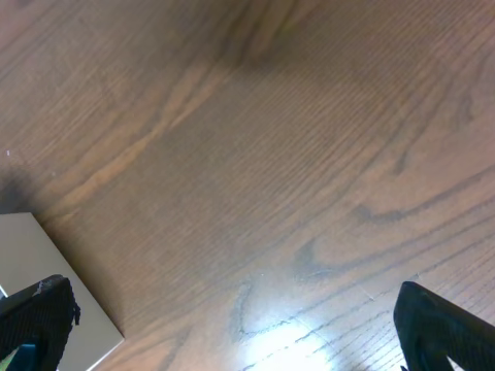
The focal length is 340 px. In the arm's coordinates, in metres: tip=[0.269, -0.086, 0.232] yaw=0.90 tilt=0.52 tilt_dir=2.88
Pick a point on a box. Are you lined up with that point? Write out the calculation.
Box: pixel (2, 240)
Spot straight below the gripper: (286, 230)
Error right in the image: about -0.278 m
Error up in the image: about -0.013 m
Image right, in the arm's axes = (cos(yaw), sin(yaw)) = (cos(0.90), sin(0.90)) = (0.622, 0.783)
Image up, in the arm's axes = (-sin(yaw), cos(yaw)) = (-0.783, 0.622)
Move = error right * image right + error up * image up = -0.278 * (0.622, 0.783) + (-0.013) * (-0.783, 0.622) = (-0.163, -0.226) m
Target = tip + move = (0.269, -0.086) + (-0.163, -0.226) = (0.106, -0.312) m
Length of the move = sqrt((-0.163)^2 + (-0.226)^2) = 0.279 m
Lined up (within 0.02 m)? 0.279 >= 0.02, so no
